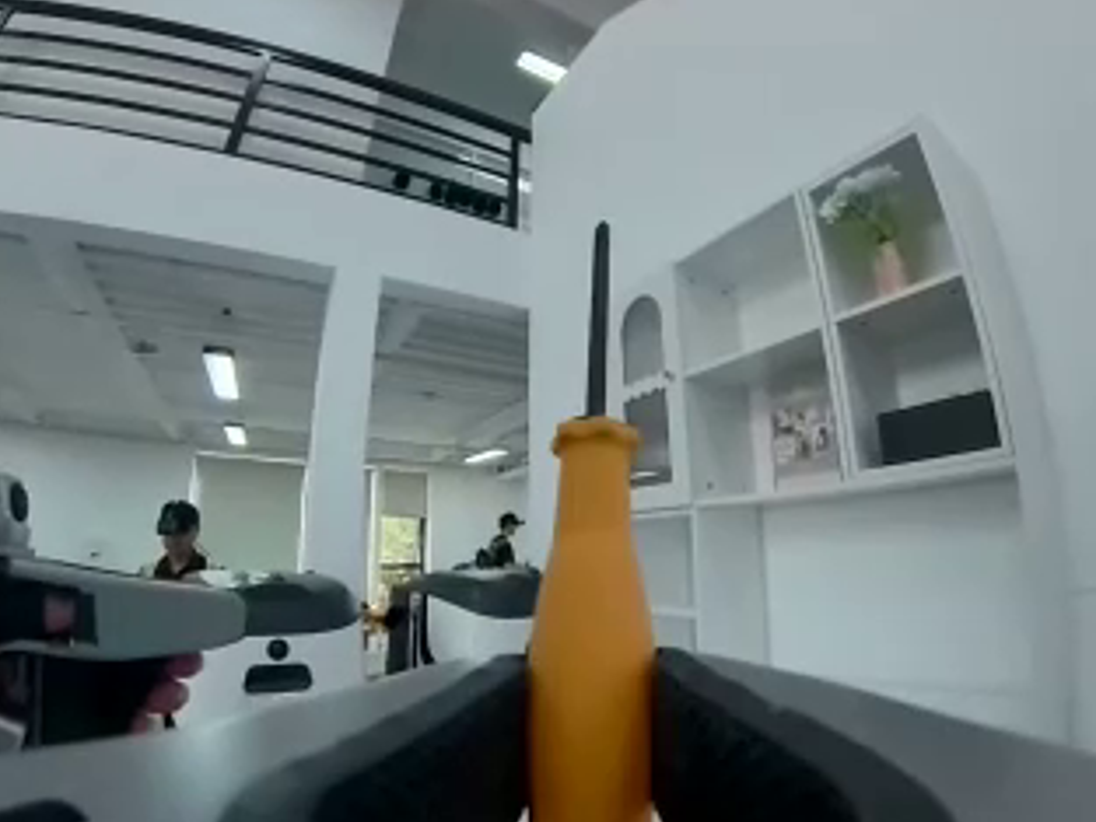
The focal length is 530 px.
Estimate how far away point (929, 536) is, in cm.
95.3
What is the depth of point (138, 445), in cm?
489.3
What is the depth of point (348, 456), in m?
2.009
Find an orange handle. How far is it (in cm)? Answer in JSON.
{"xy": [590, 655], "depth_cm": 10.1}
